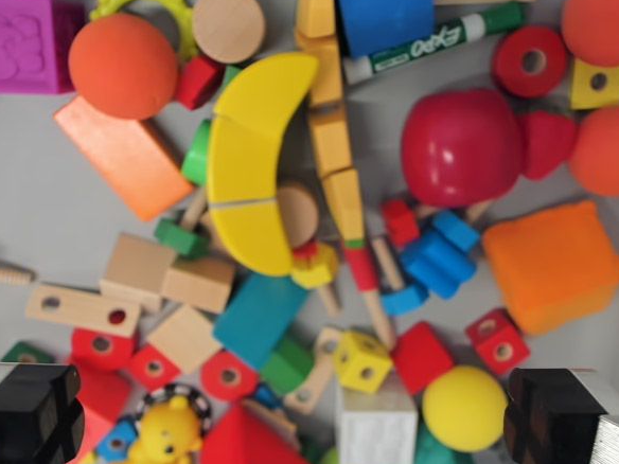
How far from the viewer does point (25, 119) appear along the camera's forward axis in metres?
0.375

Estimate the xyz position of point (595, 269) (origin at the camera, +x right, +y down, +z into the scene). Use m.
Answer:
(0.204, 0.027, 0.381)

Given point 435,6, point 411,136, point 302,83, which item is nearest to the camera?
point 302,83

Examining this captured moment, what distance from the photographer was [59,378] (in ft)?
0.335

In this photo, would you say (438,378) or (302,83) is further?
(438,378)

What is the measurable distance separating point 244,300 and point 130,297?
86 mm

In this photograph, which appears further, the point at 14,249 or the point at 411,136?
the point at 14,249

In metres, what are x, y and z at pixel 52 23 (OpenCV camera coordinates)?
(-0.146, -0.118, 0.312)

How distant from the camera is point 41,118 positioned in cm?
37.6

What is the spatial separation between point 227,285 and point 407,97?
0.599 feet

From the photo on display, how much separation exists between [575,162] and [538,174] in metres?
0.031

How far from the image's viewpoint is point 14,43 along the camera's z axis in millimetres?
314

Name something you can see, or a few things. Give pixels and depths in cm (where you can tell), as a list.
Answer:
- red ring [530,60]
- bin [14,196]: 39.2 cm

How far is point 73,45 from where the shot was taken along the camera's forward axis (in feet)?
1.021

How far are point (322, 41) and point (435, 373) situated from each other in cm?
25.2

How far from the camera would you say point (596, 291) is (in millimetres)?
383

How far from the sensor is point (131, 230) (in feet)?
1.323

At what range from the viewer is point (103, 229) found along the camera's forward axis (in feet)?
1.319
